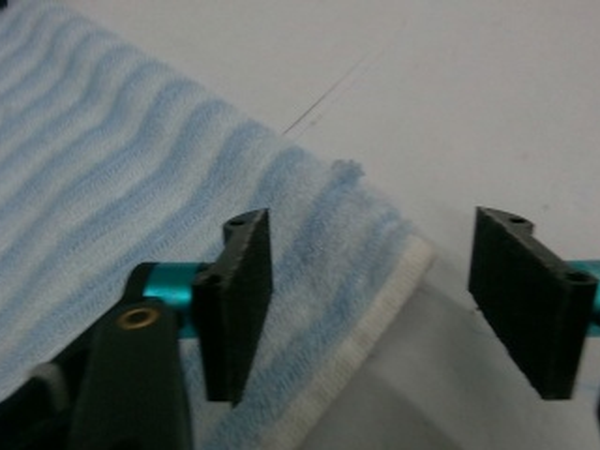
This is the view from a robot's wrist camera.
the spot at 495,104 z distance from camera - 13.7 cm.
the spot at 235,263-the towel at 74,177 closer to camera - The spot at 235,263.
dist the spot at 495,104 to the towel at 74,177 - 15.6 cm.
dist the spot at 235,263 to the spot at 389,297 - 3.5 cm.
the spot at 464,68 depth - 14.8 cm.
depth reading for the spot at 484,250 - 8.6 cm.
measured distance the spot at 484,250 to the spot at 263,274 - 4.8 cm.
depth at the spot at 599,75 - 13.4 cm.
